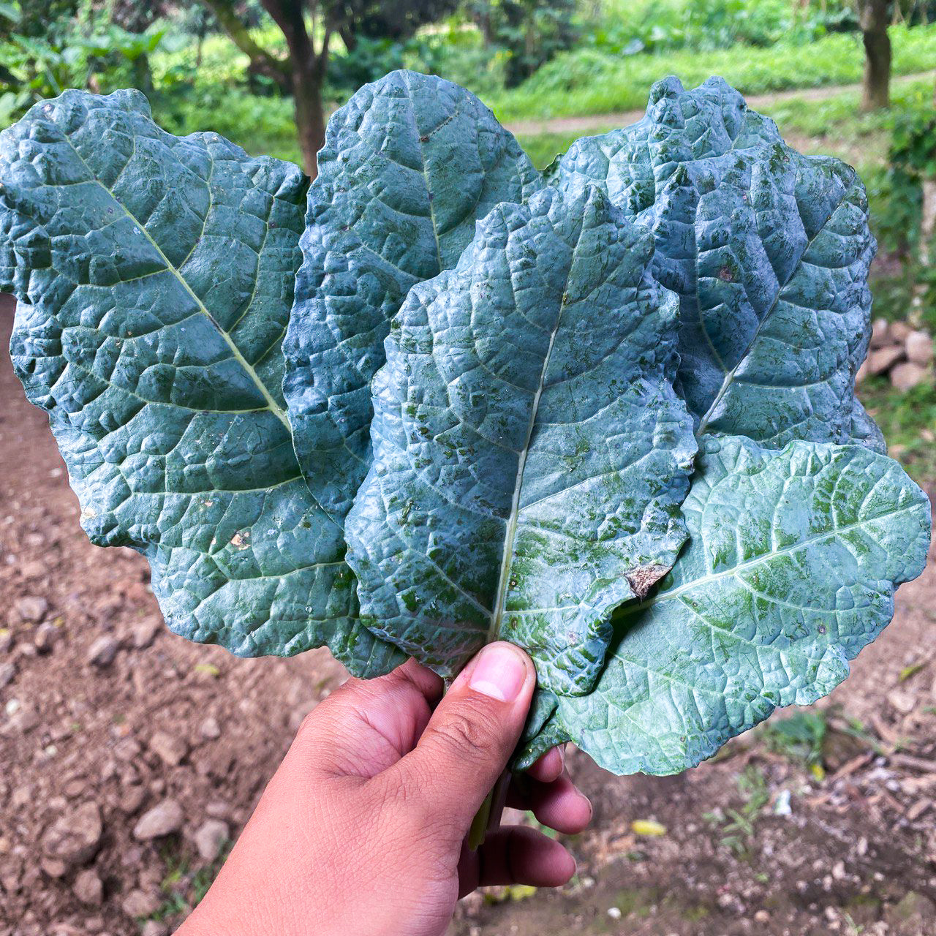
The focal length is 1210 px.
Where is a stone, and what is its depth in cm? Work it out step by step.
Pixel: (75, 835)
Edge pixels: (50, 858), (100, 811)
Size in pixels = sqrt((100 - 50)^2 + (858 - 811)^2) = 69 px
Actual size ≈ 8.5 cm
Distance = focal length * actual size / size in pixels = 1210 * 8.5 / 69 = 149.1 cm
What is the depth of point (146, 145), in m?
0.786
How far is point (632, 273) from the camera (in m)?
0.762
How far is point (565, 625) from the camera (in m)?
0.817
